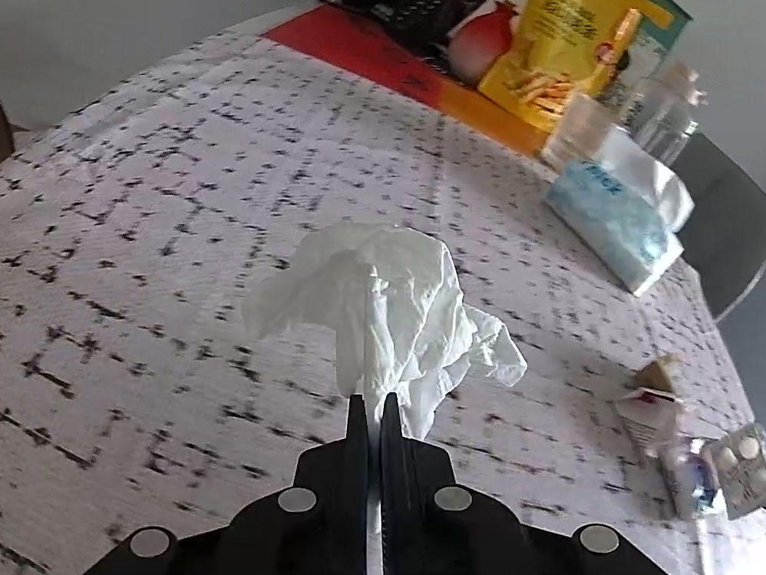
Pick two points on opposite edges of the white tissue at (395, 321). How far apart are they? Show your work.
Physical size ~ 5.4 cm
Edge pixels: (343, 394), (447, 249)
Size in the image = sqrt((447 - 343)**2 + (394 - 249)**2) = 178 px
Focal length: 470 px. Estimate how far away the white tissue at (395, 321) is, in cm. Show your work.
Distance from the camera = focal length * physical size / size in the image = 470 * 5.4 / 178 = 14.3 cm
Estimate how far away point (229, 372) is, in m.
0.19
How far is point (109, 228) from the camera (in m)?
0.21
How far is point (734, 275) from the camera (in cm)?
70.2
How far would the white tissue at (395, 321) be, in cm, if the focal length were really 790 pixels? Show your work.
Distance from the camera = focal length * physical size / size in the image = 790 * 5.4 / 178 = 24.0 cm
